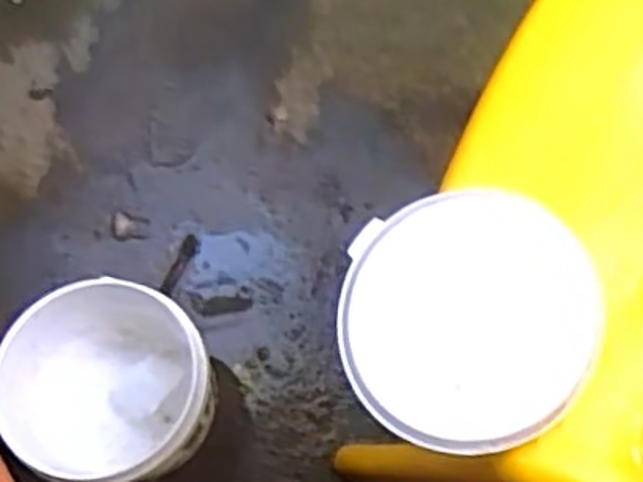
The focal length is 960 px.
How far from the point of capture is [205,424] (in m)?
0.679

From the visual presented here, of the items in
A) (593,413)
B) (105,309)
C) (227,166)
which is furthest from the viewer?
(227,166)

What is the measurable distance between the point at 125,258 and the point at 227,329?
0.325 feet

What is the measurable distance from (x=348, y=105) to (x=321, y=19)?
0.080 meters

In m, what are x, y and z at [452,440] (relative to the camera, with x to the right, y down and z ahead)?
(0.060, 0.091, 0.435)

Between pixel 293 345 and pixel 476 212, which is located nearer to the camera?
pixel 476 212

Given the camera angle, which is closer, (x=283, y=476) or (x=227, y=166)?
(x=283, y=476)

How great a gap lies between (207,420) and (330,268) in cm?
14.3

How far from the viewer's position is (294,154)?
776 millimetres

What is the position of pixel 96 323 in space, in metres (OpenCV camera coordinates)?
(-0.153, 0.056, 0.686)

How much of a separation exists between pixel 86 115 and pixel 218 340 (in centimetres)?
21.6

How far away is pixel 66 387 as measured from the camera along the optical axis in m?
0.695

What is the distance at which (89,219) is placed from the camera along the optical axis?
2.524 ft

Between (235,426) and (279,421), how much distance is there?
1.25 inches

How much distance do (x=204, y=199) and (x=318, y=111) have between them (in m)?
0.115

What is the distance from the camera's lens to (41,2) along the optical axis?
823 mm

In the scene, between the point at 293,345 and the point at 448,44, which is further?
the point at 448,44

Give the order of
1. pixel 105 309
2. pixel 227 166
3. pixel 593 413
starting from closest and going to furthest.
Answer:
pixel 593 413 → pixel 105 309 → pixel 227 166

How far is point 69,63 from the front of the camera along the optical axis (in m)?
0.809

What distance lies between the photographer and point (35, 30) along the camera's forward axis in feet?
2.689

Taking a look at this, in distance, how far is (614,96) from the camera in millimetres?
495

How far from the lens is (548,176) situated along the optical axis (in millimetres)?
496

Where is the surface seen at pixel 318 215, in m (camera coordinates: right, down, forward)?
(-0.002, -0.020, 0.753)
